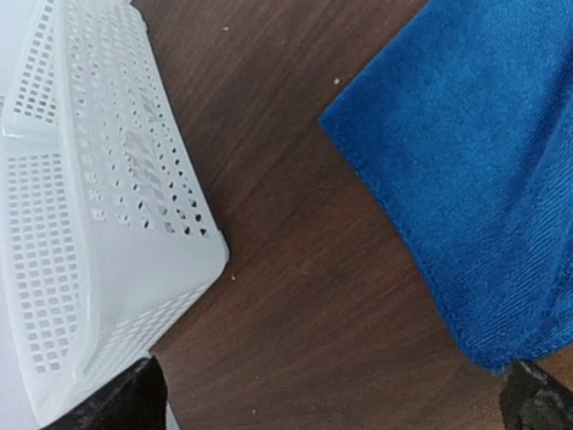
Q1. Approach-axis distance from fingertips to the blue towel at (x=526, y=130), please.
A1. 7.0 cm

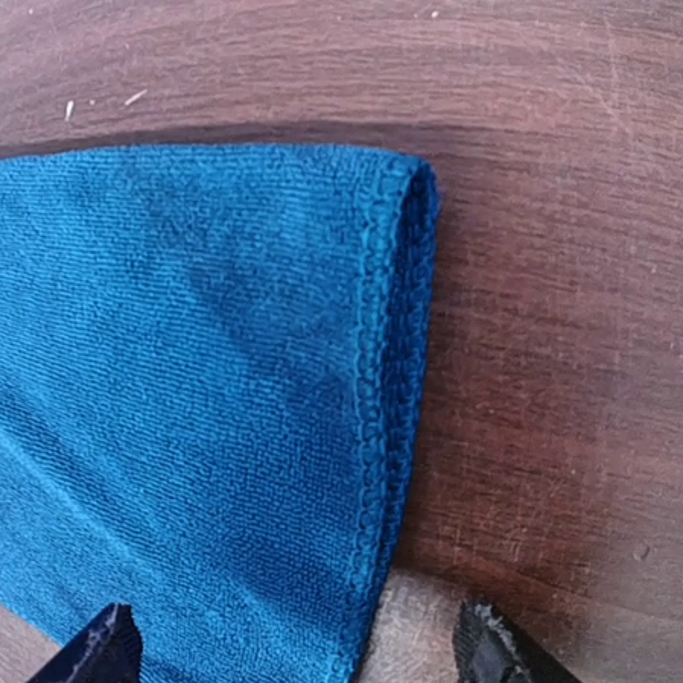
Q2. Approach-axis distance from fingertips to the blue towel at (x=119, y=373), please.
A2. 3.8 cm

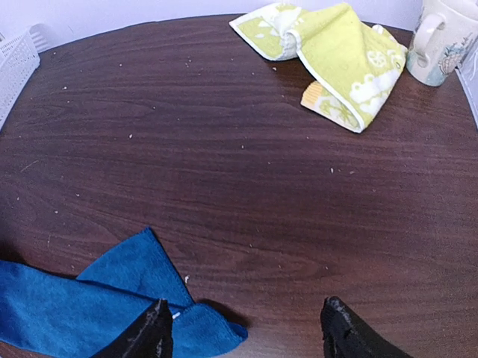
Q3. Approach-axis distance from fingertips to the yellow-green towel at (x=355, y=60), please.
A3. 25.9 cm

